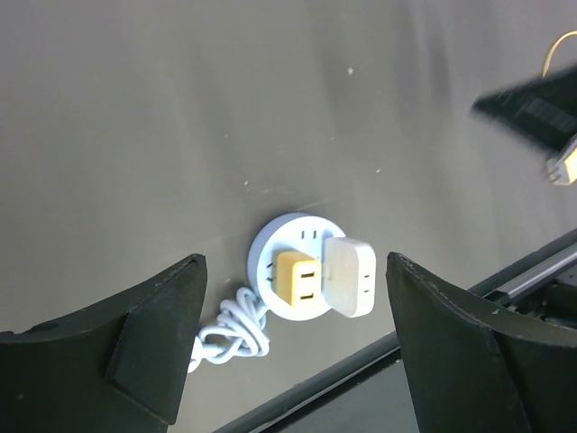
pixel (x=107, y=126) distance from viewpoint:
28 centimetres
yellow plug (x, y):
(x=299, y=278)
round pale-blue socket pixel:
(x=270, y=257)
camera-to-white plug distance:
30 centimetres
